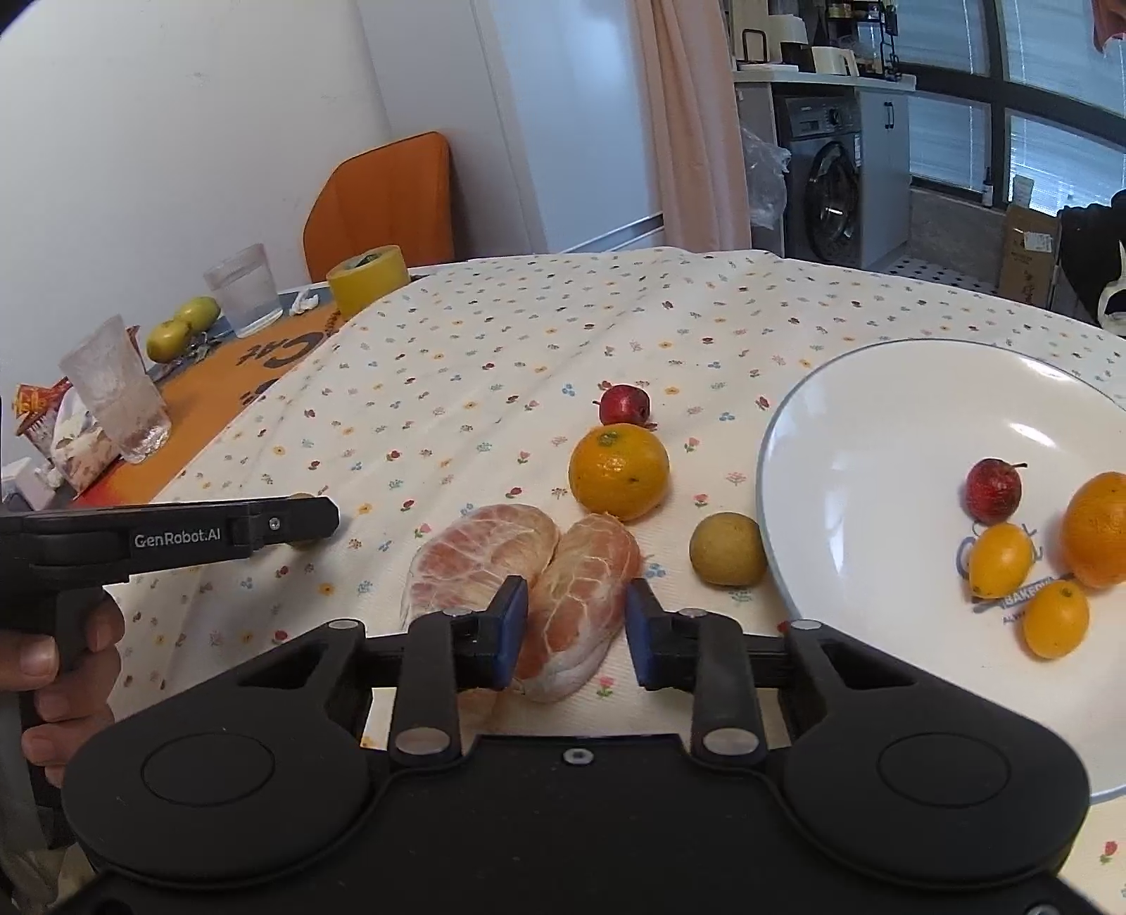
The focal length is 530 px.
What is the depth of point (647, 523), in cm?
20.6
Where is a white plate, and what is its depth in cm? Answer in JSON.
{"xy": [870, 449], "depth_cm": 19.0}
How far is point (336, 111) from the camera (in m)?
0.972
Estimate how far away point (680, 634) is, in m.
0.098
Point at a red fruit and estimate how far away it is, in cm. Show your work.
Position in the image: (623, 405)
Endpoints: (599, 404), (649, 405)
Apparent size = √((649 − 599)² + (405 − 404)²) = 50 px
Actual size ≈ 2.4 cm
Depth = focal length × actual size ÷ apparent size = 530 × 2.4 ÷ 50 = 25.4 cm
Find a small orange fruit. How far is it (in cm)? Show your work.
Position in the image: (619, 465)
Endpoints: (570, 457), (668, 483)
Apparent size = √((668 − 570)² + (483 − 457)²) = 101 px
Actual size ≈ 3.9 cm
Depth = focal length × actual size ÷ apparent size = 530 × 3.9 ÷ 101 = 20.5 cm
